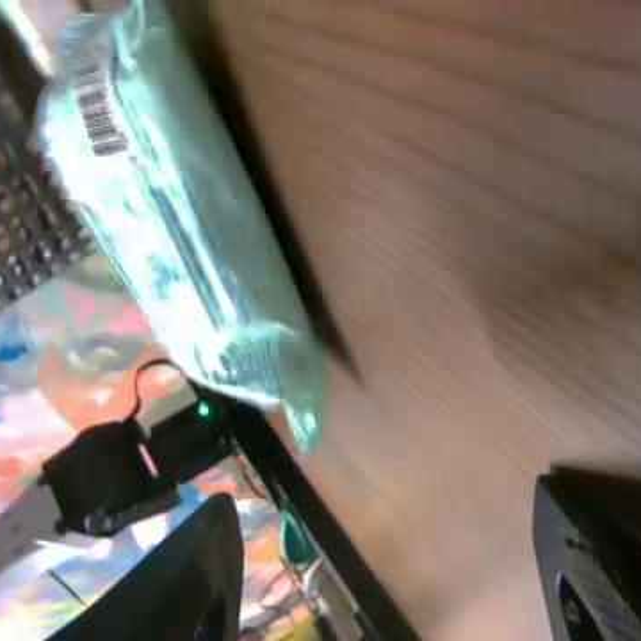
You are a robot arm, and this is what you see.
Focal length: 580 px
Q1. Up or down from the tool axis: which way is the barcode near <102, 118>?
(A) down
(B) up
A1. B

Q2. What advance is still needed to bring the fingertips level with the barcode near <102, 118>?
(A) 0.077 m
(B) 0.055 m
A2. B

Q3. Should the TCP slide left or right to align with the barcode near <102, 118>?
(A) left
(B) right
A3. A

